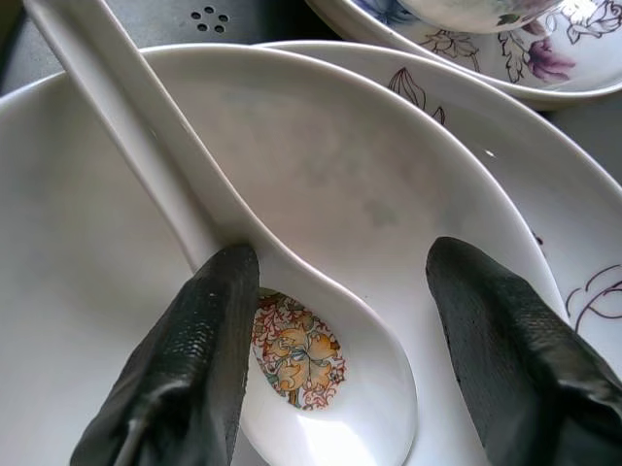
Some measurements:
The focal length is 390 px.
Query: How far is the spot at pixel (385,249) from where the picture was taken?
Result: 0.121 m
Query: Depth difference? the spot at pixel (544,57) vs. the spot at pixel (106,226).
Result: 0.094 m
Query: Is the spot at pixel (331,439) farther from the camera than the spot at pixel (246,353)?
Result: Yes
Query: What's the distance to the spot at pixel (217,99) from the camera position?
Result: 0.105 m
Query: How far from the camera would you say the spot at pixel (185,63) is?
Result: 0.097 m
